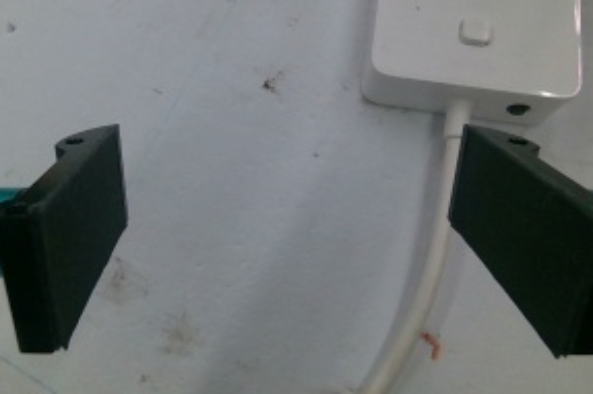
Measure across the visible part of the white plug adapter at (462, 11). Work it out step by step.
Real span ≈ 8.7 cm
Edges: (377, 11), (579, 11)
Span in the image = 579 − 377 = 202 px
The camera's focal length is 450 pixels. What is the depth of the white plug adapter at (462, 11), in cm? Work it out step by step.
Distance from the camera = focal length × real span / span in the image = 450 × 8.7 / 202 = 19.4 cm
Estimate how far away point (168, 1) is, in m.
0.253
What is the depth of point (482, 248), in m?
0.098
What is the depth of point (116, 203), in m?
0.106
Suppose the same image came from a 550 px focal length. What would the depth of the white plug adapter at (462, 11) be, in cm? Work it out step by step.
Distance from the camera = focal length × real span / span in the image = 550 × 8.7 / 202 = 23.7 cm
